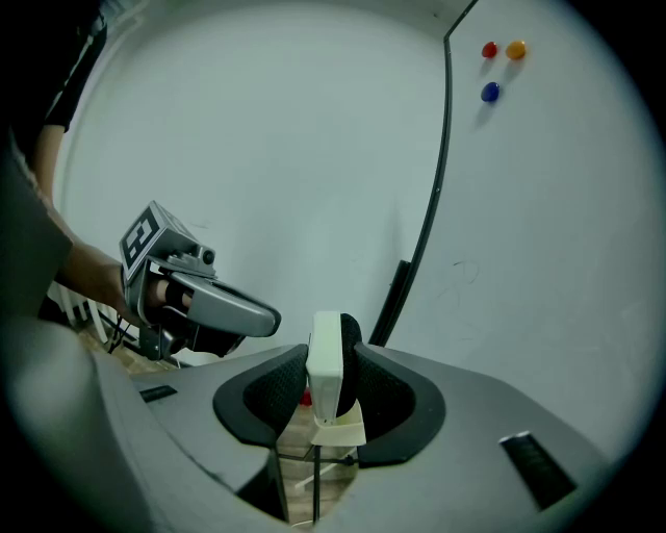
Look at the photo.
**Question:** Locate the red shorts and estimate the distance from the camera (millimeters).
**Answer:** No red shorts in view, so I can't say.

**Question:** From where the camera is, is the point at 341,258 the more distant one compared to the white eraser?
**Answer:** yes

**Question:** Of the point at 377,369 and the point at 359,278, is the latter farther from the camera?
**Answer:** yes

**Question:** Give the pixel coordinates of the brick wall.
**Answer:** I don't see any brick wall in this image.

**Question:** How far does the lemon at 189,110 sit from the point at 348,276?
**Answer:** I'd need a view that shows the lemon, and this one doesn't.

